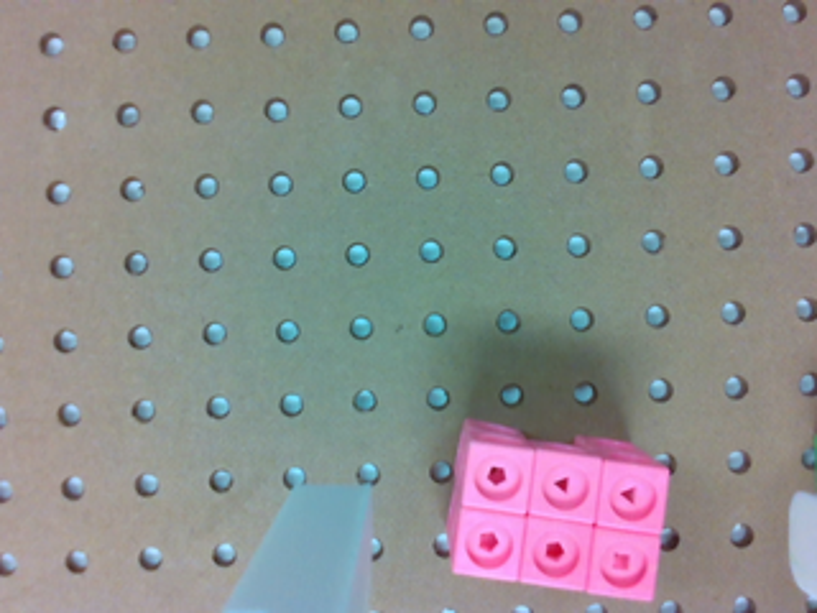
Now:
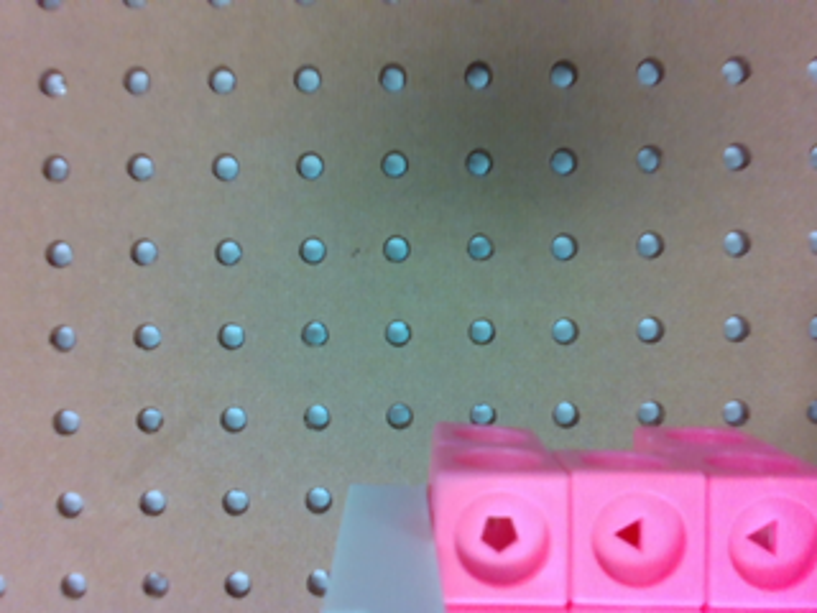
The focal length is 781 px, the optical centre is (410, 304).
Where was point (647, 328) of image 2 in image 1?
[657, 388]
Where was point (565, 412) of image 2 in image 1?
hidden
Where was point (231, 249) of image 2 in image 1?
[289, 327]
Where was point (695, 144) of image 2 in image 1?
[693, 227]
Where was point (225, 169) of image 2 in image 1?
[284, 259]
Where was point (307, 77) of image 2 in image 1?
[353, 178]
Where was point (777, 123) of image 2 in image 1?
[764, 208]
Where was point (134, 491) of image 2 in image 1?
[207, 545]
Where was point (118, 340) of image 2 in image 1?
[193, 411]
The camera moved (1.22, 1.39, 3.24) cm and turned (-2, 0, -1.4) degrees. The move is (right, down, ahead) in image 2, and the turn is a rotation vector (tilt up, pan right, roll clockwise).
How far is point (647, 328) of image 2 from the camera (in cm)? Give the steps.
In image 1: (657, 388)
Lens distortion: small
Corrected for the turn = (657, 388) rotated by (2, 0, 1.4) degrees = (654, 366)
Disparity in y = 366 - 328 = 38 px
Pixels from centre = 366 - 304 = 62 px
Depth = (focal length * move down - pixels from centre * move ahead) / disparity = (781 * 1.39 - 62 * 3.24) / 38 = (1085.59 - 200.88) / 38 = 884.71 / 38 = 23.3 cm
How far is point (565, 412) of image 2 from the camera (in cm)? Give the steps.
In image 1: hidden, so can't triangulate
Estimated depth ~ 23.2 cm
